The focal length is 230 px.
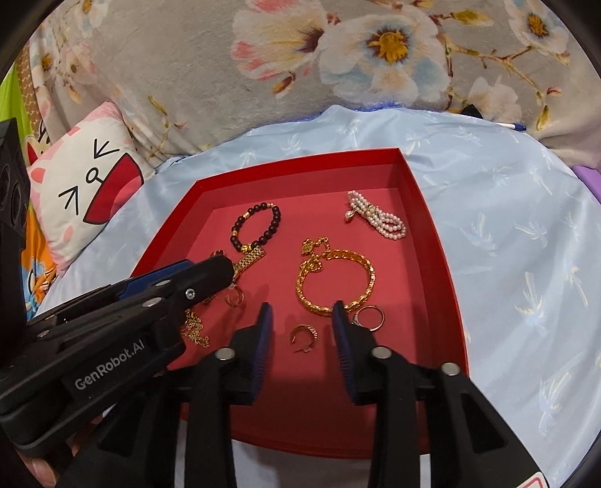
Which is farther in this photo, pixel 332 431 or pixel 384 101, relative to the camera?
pixel 384 101

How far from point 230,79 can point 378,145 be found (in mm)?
302

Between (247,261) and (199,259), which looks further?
(199,259)

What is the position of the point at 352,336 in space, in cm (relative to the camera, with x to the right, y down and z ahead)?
(2.1, 3.5, 9.2)

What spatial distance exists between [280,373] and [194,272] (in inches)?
3.47

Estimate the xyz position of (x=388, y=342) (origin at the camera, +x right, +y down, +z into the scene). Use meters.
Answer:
(0.056, 0.058, 0.136)

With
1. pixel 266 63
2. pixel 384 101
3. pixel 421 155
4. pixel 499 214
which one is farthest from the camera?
pixel 384 101

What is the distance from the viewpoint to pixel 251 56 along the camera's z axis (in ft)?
0.95

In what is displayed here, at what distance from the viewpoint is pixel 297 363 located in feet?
0.47

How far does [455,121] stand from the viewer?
268mm

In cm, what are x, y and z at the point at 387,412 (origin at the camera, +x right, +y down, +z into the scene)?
(2.4, 4.5, 5.1)

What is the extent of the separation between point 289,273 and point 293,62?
14.01 inches

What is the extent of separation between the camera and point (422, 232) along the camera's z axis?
0.15 metres

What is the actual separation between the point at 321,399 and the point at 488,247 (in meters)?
0.19

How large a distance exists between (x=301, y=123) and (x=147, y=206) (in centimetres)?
32.6

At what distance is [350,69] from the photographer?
0.29 meters

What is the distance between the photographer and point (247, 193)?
272mm

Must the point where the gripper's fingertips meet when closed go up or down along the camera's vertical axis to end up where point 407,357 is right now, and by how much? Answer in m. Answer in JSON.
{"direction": "down", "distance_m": 0.030}

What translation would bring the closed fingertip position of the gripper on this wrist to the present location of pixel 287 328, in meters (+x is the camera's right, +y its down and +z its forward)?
(-0.012, 0.018, 0.032)

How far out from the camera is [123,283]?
11.2cm

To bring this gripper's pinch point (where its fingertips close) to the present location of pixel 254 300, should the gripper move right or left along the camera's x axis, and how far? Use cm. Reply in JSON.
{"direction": "left", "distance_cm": 4.0}

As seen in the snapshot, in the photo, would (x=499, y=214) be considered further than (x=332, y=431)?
Yes

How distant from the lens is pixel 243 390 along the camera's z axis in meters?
0.07

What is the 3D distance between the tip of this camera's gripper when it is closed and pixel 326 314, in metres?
0.03

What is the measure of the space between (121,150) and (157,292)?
1.847 ft

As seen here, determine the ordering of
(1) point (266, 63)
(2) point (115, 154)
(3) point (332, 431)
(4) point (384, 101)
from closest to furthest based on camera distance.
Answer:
(3) point (332, 431) → (1) point (266, 63) → (4) point (384, 101) → (2) point (115, 154)

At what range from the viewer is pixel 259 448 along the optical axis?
0.10m
